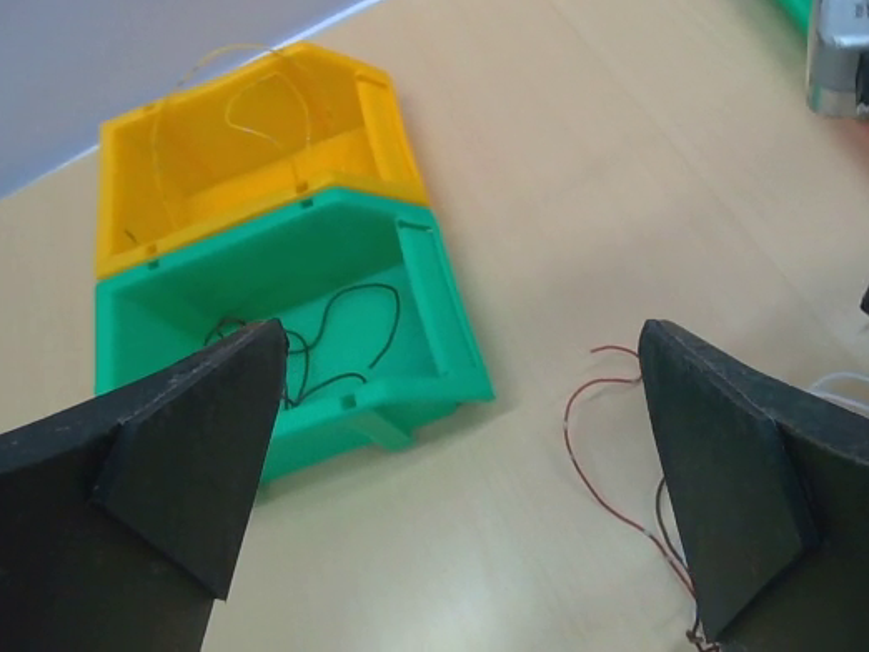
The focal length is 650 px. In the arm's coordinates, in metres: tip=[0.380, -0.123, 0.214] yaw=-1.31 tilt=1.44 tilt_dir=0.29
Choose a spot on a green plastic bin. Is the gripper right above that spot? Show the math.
Green plastic bin: at (288, 265)
Going straight down, the gripper lands at: (568, 503)
Error right in the image ≈ -0.141 m
Error up in the image ≈ 0.126 m
Image right, in the arm's axes = (cos(yaw), sin(yaw)) = (cos(-1.31), sin(-1.31)) = (0.258, -0.966)
Image up, in the arm's axes = (-sin(yaw), cos(yaw)) = (0.966, 0.258)
Move = error right * image right + error up * image up = -0.141 * (0.258, -0.966) + 0.126 * (0.966, 0.258) = (0.085, 0.169) m
New position = tip + move = (0.380, -0.123) + (0.085, 0.169) = (0.465, 0.046) m
Length of the move = sqrt(0.085^2 + 0.169^2) = 0.189 m
Lined up (within 0.02 m)? 0.189 >= 0.02, so no
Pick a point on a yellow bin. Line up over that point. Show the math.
Yellow bin: at (303, 120)
Going straight down, the gripper lands at: (568, 503)
Error right in the image ≈ -0.156 m
Error up in the image ≈ 0.246 m
Image right, in the arm's axes = (cos(yaw), sin(yaw)) = (cos(-1.31), sin(-1.31)) = (0.258, -0.966)
Image up, in the arm's axes = (-sin(yaw), cos(yaw)) = (0.966, 0.258)
Move = error right * image right + error up * image up = -0.156 * (0.258, -0.966) + 0.246 * (0.966, 0.258) = (0.197, 0.214) m
New position = tip + move = (0.380, -0.123) + (0.197, 0.214) = (0.577, 0.091) m
Length of the move = sqrt(0.197^2 + 0.214^2) = 0.291 m
Lined up before the move (within 0.02 m)? 0.291 >= 0.02, so no
